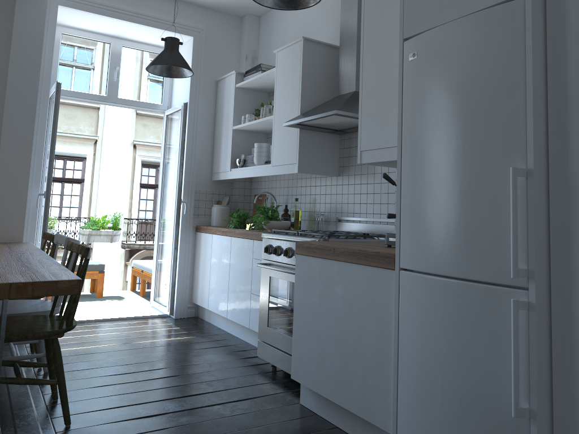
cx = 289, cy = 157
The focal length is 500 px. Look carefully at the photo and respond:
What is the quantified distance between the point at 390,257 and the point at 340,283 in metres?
0.39

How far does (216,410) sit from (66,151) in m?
10.8

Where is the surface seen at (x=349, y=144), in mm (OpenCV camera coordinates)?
(459, -97, 3799)

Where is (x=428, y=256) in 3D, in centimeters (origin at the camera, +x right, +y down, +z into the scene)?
(54, 38, 194)

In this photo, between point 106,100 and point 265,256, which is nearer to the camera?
point 265,256

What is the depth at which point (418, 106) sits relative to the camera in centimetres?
207

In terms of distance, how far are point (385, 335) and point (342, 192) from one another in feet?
5.78

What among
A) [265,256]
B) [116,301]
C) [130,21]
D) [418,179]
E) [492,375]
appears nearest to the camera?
[492,375]

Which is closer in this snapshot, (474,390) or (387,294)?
(474,390)

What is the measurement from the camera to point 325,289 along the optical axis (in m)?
2.51

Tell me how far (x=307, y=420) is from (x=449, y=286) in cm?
119

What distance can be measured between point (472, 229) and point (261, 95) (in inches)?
133

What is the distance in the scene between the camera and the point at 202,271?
4666 millimetres

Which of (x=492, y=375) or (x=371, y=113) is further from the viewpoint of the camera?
(x=371, y=113)

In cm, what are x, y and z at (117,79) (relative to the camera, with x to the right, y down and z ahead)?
(-175, -79, 506)

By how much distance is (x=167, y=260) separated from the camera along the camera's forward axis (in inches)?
543

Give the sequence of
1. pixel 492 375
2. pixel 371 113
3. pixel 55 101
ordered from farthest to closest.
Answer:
1. pixel 55 101
2. pixel 371 113
3. pixel 492 375

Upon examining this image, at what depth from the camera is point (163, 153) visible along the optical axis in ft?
17.1

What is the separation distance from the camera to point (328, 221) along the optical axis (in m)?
3.93

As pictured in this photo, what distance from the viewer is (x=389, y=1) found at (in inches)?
110

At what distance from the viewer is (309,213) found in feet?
13.7

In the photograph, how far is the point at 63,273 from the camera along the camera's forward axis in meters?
2.22

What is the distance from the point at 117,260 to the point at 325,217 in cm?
980
